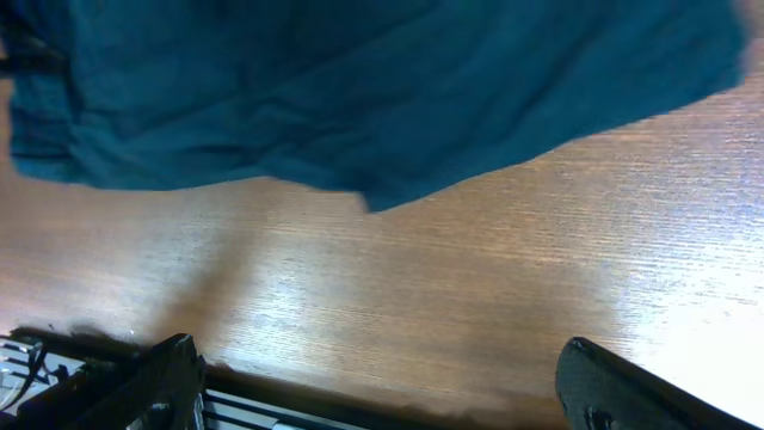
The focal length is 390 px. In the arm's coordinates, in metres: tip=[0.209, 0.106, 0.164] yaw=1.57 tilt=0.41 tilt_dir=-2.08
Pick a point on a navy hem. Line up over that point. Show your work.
Navy hem: at (379, 203)
Where the gripper would land: (474, 209)
Error right in the picture ≈ -0.068 m
Error up in the picture ≈ -0.002 m
Picture right, in the arm's axes = (cos(yaw), sin(yaw)) = (cos(1.57), sin(1.57)) = (0.001, 1.000)
Picture up, in the arm's axes = (-sin(yaw), cos(yaw)) = (-1.000, 0.001)
Move = error right × picture right + error up × picture up = -0.068 × (0.001, 1.000) + (-0.002) × (-1.000, 0.001) = (0.002, -0.068) m
New position = tip + move = (0.209, 0.106) + (0.002, -0.068) = (0.211, 0.038) m
Distance to move = √(0.002² + (-0.068)²) = 0.068 m
Lined up already (within 0.02 m)? 0.068 ≥ 0.02, so no
